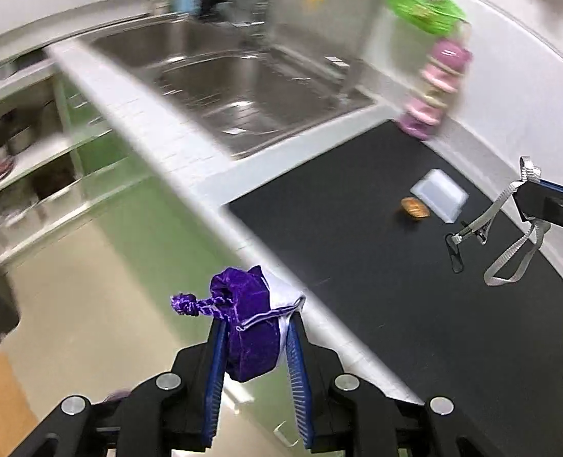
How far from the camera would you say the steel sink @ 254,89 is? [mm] 731
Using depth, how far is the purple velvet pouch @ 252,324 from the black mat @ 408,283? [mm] 297
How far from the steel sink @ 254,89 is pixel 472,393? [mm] 757
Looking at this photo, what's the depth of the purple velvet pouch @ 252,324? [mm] 107
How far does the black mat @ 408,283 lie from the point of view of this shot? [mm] 353
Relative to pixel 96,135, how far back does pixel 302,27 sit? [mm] 131
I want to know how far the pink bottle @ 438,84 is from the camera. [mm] 490
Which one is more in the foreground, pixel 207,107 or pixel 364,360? pixel 364,360
